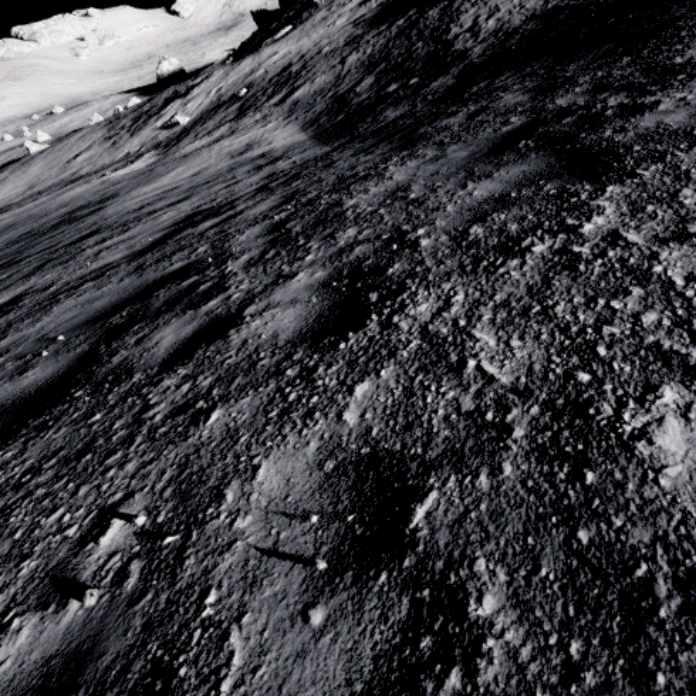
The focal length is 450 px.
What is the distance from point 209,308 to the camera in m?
3.52

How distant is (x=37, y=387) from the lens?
3.44m

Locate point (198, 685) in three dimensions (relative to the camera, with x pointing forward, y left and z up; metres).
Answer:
(1.18, 0.36, -0.83)

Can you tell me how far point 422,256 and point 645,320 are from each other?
1.49 meters

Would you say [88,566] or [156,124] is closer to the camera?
[88,566]

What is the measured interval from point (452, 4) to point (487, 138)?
18.6 m

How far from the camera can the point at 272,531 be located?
1476 millimetres

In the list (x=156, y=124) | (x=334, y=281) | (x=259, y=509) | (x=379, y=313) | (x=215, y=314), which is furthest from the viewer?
(x=156, y=124)

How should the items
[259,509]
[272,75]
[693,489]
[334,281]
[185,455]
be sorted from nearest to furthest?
1. [693,489]
2. [259,509]
3. [185,455]
4. [334,281]
5. [272,75]

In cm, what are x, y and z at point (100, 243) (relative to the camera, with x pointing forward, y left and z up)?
(872, 448, 193)

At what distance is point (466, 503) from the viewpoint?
1281 mm

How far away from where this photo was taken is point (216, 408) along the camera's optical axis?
222cm

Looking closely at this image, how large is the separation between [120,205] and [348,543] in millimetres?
14038

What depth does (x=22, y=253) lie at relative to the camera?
11.0 metres

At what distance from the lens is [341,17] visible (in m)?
30.9

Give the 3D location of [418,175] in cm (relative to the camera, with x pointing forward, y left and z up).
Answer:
(479, -77, 186)

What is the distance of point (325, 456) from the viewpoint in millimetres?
1660

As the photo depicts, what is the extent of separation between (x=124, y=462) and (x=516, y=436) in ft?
5.57

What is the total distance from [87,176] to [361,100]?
17544 millimetres

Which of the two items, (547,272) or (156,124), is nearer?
(547,272)

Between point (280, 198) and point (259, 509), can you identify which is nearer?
point (259, 509)

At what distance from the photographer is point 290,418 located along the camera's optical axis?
1928 millimetres

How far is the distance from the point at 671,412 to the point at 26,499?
2588mm
